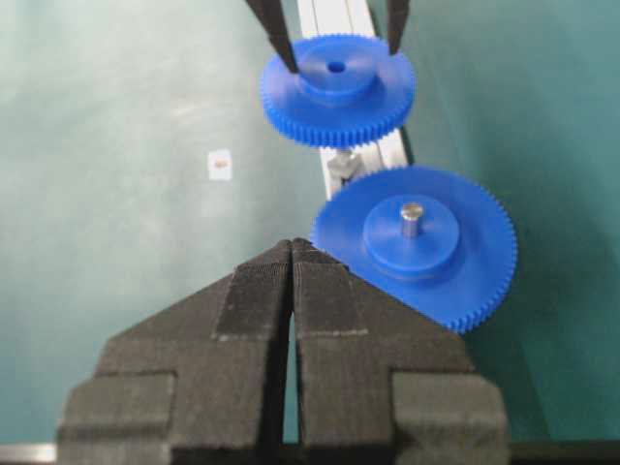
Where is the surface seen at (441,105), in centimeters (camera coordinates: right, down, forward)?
(10.6, -10.8, 49.7)

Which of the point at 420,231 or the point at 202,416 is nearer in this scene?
the point at 202,416

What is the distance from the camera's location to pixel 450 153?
467 millimetres

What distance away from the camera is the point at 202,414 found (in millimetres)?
75

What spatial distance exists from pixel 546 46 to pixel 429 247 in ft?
0.889

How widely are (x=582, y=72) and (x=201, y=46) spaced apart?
32.6cm

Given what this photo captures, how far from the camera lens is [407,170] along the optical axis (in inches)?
15.63

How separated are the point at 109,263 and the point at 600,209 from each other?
0.339 m

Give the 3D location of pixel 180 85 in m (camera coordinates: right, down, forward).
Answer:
(-0.108, -0.135, 0.544)

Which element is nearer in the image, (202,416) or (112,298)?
(202,416)

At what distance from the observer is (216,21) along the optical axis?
1.940 ft

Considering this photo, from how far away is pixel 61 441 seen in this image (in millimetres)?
73

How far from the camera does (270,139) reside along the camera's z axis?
0.495m

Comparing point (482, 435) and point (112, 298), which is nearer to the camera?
point (482, 435)

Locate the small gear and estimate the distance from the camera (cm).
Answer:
(338,97), 33.0 cm

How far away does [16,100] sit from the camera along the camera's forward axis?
557 mm

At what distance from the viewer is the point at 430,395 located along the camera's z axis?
0.076 m

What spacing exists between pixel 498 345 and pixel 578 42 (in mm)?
292
